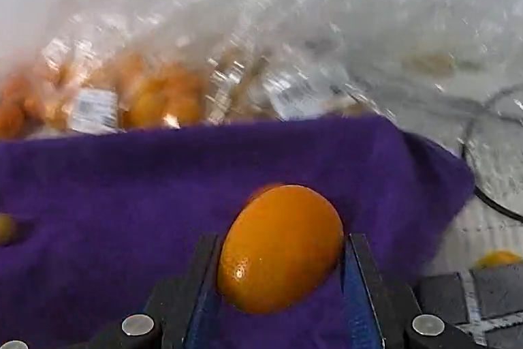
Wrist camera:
Quick one: depth of the small orange at (283, 242)? A rough figure will do.
10 cm
Is the small orange at (283, 242)'s width under 1.6 cm? Write 1 for yes and 0 for no.
0
